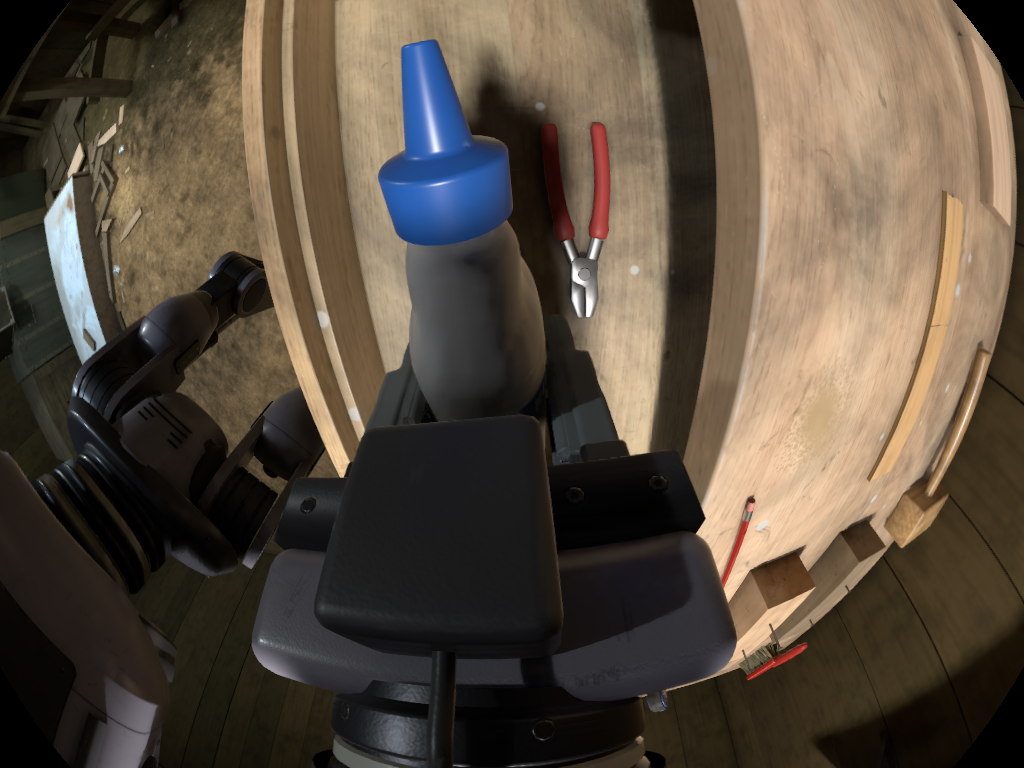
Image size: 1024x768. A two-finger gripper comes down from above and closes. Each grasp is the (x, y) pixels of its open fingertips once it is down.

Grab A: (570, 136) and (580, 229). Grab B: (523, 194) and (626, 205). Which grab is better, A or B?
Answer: B

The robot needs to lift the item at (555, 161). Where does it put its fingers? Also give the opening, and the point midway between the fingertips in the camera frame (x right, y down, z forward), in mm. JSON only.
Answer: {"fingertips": [[531, 176], [608, 246]], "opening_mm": 90, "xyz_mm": [50, -146, 271]}

